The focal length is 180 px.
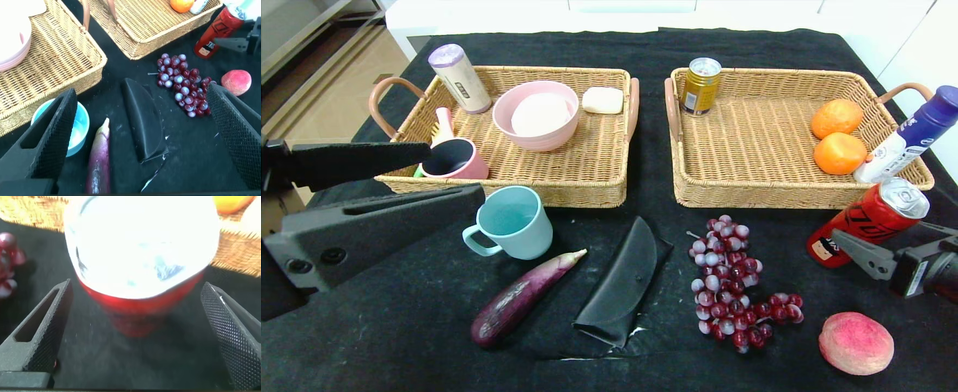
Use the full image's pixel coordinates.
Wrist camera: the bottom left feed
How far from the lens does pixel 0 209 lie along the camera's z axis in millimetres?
221

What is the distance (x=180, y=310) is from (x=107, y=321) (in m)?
0.08

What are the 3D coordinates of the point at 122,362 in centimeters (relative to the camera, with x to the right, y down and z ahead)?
(-0.8, 7.1, 18.3)

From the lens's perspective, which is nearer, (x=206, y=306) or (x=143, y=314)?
(x=143, y=314)

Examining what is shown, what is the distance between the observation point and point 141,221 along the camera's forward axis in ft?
0.20

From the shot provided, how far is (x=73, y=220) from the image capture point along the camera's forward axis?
62 mm

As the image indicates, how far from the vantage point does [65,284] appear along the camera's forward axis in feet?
0.37

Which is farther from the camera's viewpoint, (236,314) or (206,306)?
(206,306)

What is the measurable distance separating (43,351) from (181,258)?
0.228 ft

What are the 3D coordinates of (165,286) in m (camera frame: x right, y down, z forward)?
(0.011, -0.002, 0.057)

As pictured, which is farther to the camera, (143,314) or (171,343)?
(171,343)

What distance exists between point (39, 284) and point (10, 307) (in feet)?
0.14

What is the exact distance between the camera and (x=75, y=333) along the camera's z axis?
192 mm

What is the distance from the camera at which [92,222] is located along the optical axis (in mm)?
61

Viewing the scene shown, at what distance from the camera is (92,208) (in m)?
0.06

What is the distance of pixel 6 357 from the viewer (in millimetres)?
66

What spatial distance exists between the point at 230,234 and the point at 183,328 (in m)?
0.10
